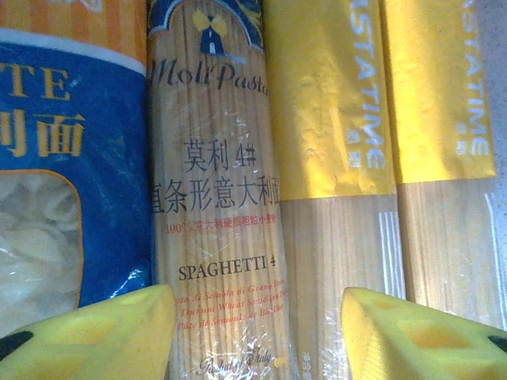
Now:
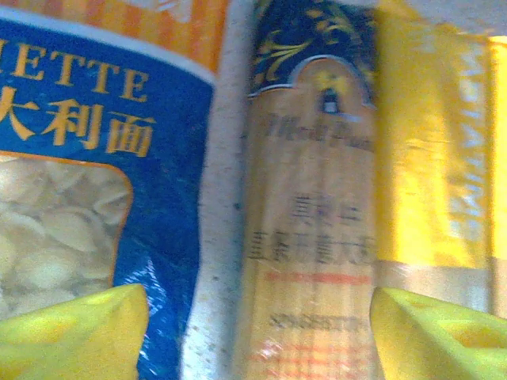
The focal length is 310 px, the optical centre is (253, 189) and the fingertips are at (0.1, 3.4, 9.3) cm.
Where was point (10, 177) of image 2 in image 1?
out of view
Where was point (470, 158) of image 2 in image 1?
[364, 89]
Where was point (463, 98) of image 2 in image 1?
[352, 30]
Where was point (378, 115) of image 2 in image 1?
[269, 55]
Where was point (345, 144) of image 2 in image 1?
[233, 85]
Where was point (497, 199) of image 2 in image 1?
[400, 127]
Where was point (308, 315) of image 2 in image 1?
[216, 262]
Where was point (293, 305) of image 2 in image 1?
[199, 254]
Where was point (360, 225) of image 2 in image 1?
[259, 165]
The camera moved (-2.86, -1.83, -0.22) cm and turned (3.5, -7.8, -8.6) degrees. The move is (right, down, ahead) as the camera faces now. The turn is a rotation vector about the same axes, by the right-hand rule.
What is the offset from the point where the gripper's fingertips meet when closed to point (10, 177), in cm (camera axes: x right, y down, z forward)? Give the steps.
In image 1: out of view, so can't triangulate
Estimated depth: about 10.8 cm
Right of the camera = (x - centre x) * depth / focal length = (10 - 253) * 10.8 / 310 = -8.5 cm
Down from the camera = (y - centre y) * depth / focal length = (177 - 189) * 10.8 / 310 = -0.4 cm
From the fingertips = (right, down, depth) - fingertips = (-8.5, -0.4, 10.8) - (0.1, 3.4, 9.3) = (-8.6, -3.8, 1.5) cm
Between the fingers? no
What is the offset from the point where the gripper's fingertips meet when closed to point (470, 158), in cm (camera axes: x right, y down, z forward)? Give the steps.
In image 1: (364, 89)
Lens distortion: small
Corrected for the turn = (364, 89) rotated by (-3.5, 7.8, 8.6) degrees = (425, 125)
Shift in x = 425 - 470 = -45 px
Pixels from centre = 425 - 253 = 172 px
Depth = (focal length * move right - pixels from centre * move ahead) / shift = (310 * (-2.86) - 172 * (-0.22)) / (-45) = (-886.6 - (-37.84)) / (-45) = -848.76 / (-45) = 18.9 cm
Right of the camera: about 13.4 cm
Down from the camera: about -1.9 cm
From the fingertips = (right, down, depth) - fingertips = (13.4, -1.9, 18.9) - (0.1, 3.4, 9.3) = (13.3, -5.3, 9.6) cm
Between the fingers? no
